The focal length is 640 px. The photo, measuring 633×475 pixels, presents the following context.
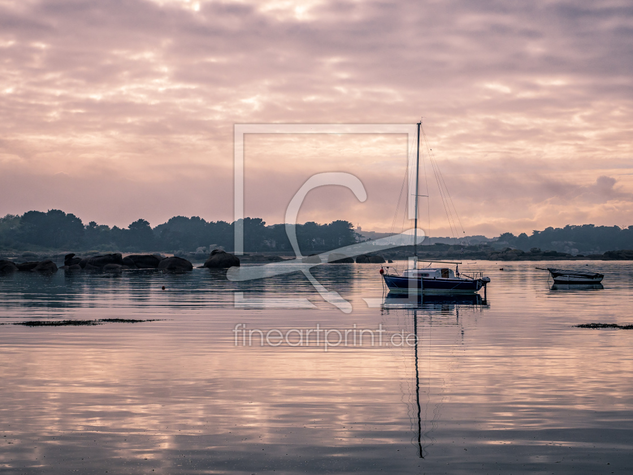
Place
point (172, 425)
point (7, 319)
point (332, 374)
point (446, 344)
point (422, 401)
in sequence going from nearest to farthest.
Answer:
point (172, 425) < point (422, 401) < point (332, 374) < point (446, 344) < point (7, 319)

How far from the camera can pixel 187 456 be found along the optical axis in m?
13.3

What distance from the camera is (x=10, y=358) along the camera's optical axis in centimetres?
2588

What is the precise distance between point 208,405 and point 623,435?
10562 mm

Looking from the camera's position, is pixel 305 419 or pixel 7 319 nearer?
pixel 305 419

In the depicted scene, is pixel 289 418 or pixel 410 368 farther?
pixel 410 368

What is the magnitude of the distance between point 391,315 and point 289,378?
1015 inches

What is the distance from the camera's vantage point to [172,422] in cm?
1599

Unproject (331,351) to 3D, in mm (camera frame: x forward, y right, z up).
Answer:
(28164, 659, -5008)

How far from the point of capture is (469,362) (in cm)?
2521

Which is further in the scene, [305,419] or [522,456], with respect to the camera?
[305,419]

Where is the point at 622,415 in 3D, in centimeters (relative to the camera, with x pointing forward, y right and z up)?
(1650, 792, -462)

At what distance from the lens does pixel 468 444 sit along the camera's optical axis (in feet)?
46.5

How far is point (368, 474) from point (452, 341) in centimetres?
2071

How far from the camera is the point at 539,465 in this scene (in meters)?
12.6

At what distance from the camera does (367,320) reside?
43.0 metres

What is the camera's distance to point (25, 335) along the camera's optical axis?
111 feet

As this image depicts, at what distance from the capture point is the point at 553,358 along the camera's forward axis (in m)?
26.1

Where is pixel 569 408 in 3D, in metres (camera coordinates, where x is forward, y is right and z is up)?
(17.34, 6.88, -4.65)

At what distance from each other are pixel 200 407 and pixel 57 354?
12.2 m

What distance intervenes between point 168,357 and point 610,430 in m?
17.4

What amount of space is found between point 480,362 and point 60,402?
15324 millimetres

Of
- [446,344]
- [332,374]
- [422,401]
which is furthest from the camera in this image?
[446,344]
